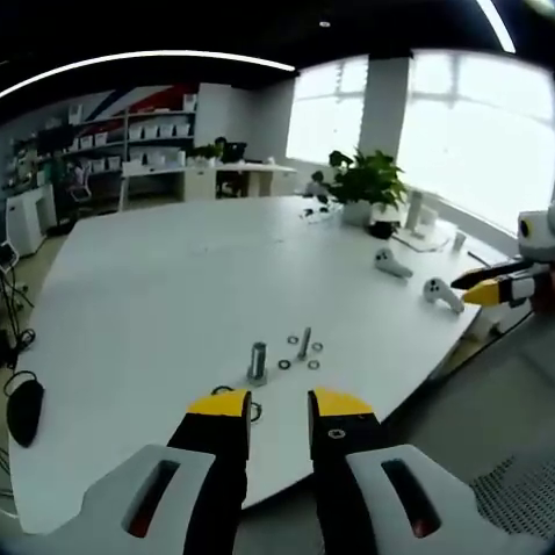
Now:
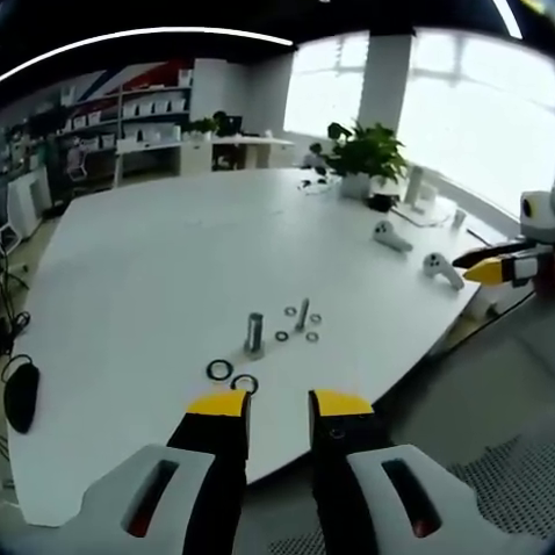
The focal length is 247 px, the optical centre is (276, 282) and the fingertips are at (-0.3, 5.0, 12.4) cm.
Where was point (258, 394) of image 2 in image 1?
[261, 419]
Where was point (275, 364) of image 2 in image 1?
[278, 390]
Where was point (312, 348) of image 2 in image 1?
[314, 375]
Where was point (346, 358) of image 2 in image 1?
[348, 384]
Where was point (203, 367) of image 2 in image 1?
[207, 392]
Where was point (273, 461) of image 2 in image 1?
[276, 482]
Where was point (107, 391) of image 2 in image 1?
[111, 410]
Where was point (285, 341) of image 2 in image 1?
[287, 369]
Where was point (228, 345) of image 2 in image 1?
[231, 372]
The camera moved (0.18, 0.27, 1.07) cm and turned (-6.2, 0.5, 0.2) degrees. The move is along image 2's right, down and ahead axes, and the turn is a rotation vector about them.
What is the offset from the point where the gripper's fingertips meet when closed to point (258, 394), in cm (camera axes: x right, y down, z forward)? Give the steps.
In image 1: (261, 419)
Lens distortion: too large to triangulate
Depth ~ 28.2 cm
Right of the camera ~ -2.2 cm
Down from the camera ~ 13.8 cm
From the fingertips = (right, down, depth) - fingertips = (-2.2, 13.8, 28.2) - (-0.3, 5.0, 12.4) = (-1.9, 8.8, 15.8) cm
Would the fingertips close on that exact spot? no
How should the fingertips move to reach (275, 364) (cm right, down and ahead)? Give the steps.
In image 1: (278, 390)
Lens distortion: small
Corrected for the turn = (278, 390) rotated by (6.2, -0.5, -0.2) degrees = (276, 359)
Disparity in y = 359 - 364 = -5 px, too small to triangulate
Depth ~ 32.1 cm
Right of the camera ~ -0.1 cm
Down from the camera ~ 11.0 cm
From the fingertips = (right, down, depth) - fingertips = (-0.1, 11.0, 32.1) - (-0.3, 5.0, 12.4) = (0.2, 6.0, 19.7) cm
Would the fingertips close on that exact spot? no
